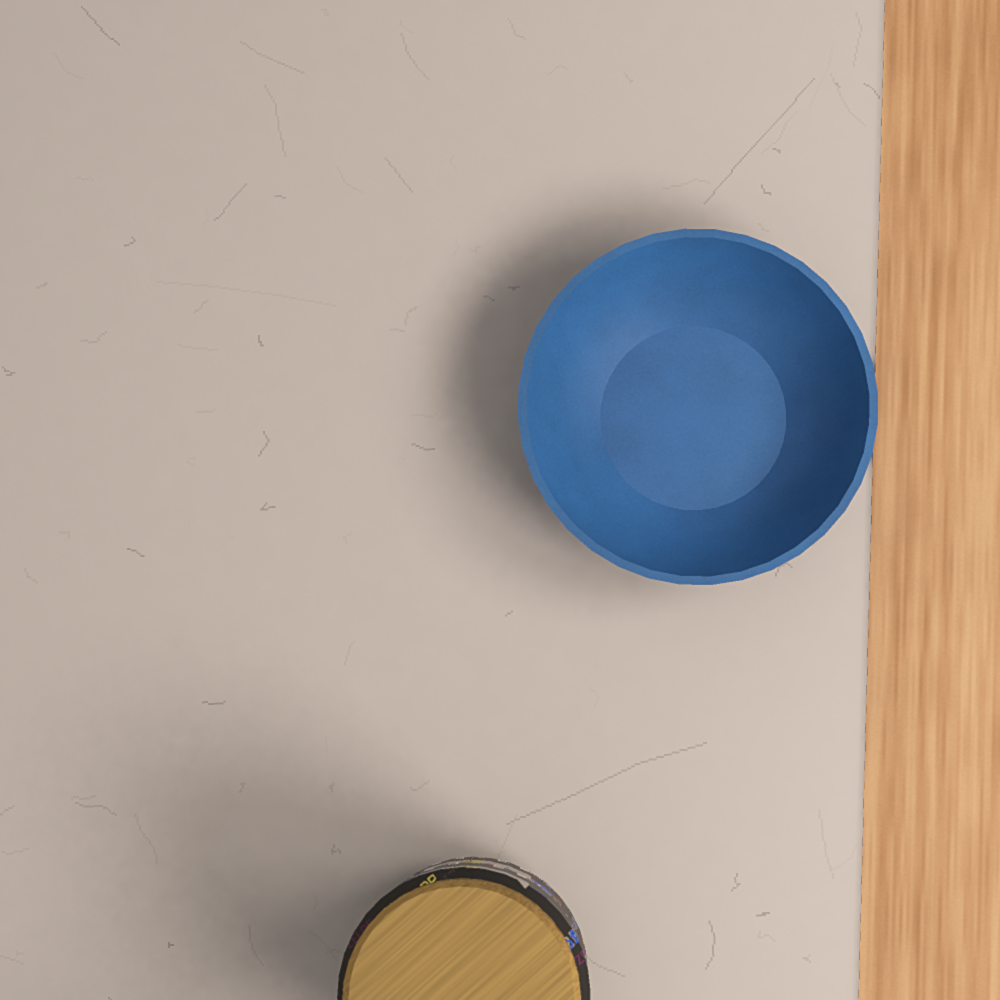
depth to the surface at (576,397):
89.7 cm.
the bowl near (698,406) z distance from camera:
90.3 cm.
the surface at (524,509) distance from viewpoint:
90.4 cm.
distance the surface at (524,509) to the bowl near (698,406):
7.2 cm.
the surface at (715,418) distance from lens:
90.2 cm.
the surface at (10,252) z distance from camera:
91.9 cm.
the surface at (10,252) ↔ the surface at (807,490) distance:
30.1 cm.
